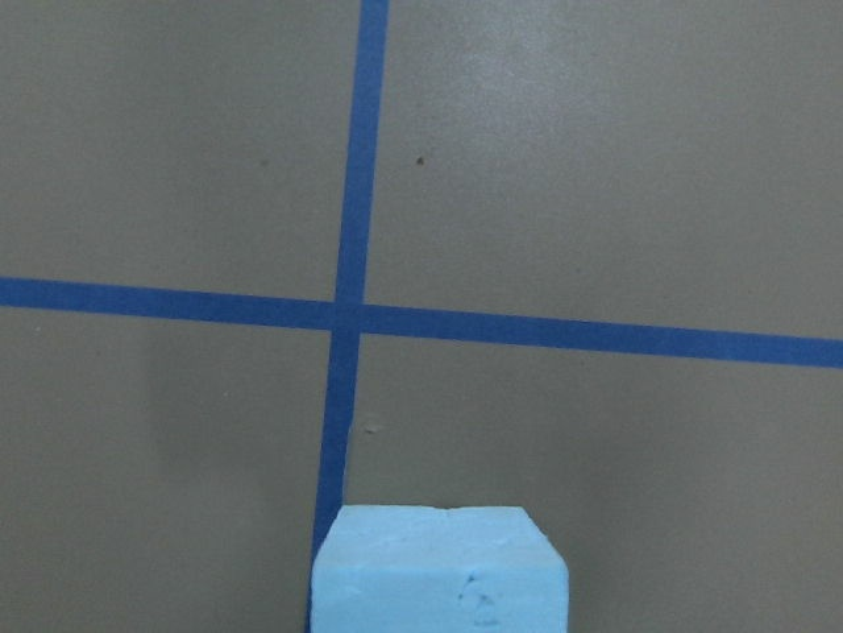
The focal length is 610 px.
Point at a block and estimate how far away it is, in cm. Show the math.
Position in the image: (397, 567)
Edge pixels: (314, 569), (565, 569)
Size in pixels = 565 - 314 = 251 px
Actual size ~ 5.7 cm
Depth = focal length * actual size / size in pixels = 610 * 5.7 / 251 = 13.9 cm
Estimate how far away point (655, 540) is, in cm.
20.7
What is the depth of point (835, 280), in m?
0.213
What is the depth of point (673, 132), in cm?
21.5
